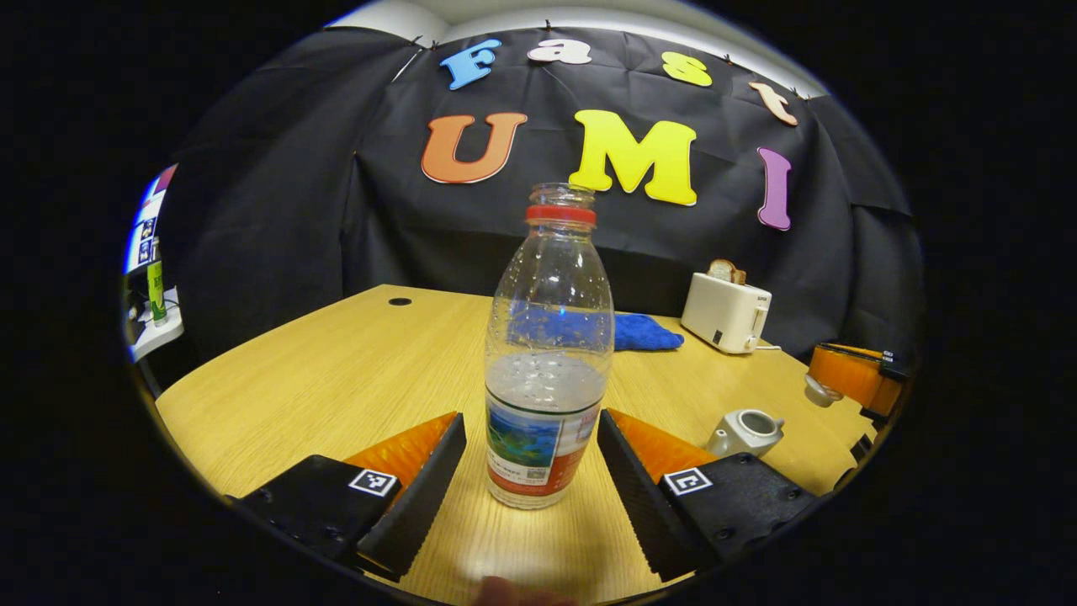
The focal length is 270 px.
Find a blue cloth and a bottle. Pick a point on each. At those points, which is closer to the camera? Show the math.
Blue cloth: at (641, 335), depth: about 42.8 cm
Bottle: at (551, 314), depth: about 9.8 cm
Comparison: 9.8 < 42.8
Closer to the camera: bottle
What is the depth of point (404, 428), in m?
0.19
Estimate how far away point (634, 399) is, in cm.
27.4
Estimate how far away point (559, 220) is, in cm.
10.2
